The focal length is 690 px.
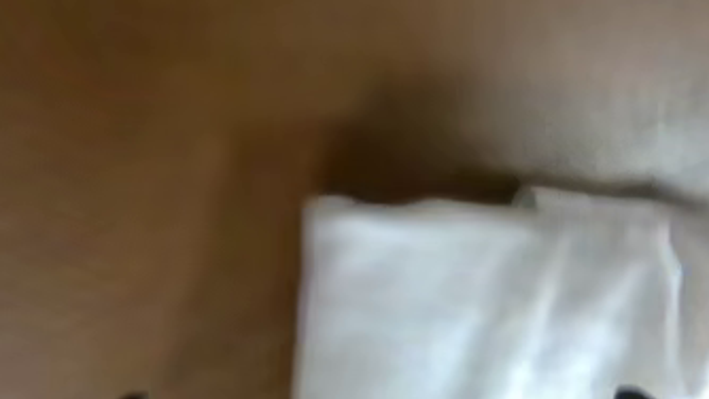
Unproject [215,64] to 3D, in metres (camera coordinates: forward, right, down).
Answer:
(0.173, -0.034, -0.034)

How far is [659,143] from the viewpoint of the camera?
0.221m

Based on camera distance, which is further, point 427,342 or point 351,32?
point 427,342

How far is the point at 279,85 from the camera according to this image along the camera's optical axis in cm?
17.9

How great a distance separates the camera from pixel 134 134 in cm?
17.2

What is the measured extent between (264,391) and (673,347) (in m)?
0.143

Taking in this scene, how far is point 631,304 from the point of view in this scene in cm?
22.7

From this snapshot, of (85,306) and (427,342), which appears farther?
(427,342)

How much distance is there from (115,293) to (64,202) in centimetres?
2.7

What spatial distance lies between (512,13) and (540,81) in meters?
0.022

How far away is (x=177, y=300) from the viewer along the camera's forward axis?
0.186 metres

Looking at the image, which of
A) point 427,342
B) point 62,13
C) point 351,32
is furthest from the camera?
point 427,342

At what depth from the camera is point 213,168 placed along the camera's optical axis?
0.589ft

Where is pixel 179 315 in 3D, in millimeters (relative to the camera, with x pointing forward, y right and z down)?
(188, -47, 31)

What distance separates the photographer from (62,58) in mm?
162

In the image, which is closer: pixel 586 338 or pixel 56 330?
pixel 56 330

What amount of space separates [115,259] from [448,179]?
9.3cm

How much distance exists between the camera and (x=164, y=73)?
0.170 meters

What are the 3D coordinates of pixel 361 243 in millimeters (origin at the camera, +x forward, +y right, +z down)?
(193, 2, 12)

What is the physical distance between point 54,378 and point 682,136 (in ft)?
0.664

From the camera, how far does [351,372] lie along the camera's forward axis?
0.672 feet

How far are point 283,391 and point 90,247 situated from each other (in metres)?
0.069

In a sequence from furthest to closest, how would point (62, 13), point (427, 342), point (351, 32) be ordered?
point (427, 342), point (351, 32), point (62, 13)
